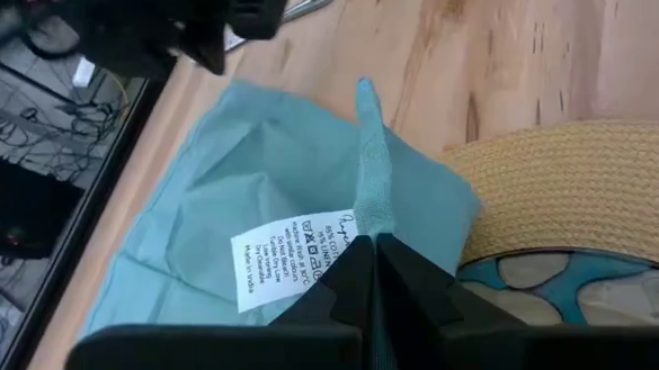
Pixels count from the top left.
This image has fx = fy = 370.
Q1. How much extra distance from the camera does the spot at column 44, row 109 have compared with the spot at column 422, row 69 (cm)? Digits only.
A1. 220.1

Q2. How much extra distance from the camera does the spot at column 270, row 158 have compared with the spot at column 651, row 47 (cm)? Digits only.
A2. 11.8

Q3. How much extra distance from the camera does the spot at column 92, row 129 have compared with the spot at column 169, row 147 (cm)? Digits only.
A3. 210.7

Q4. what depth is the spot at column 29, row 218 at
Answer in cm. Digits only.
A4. 212.5

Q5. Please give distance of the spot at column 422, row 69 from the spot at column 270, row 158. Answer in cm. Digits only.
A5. 14.9

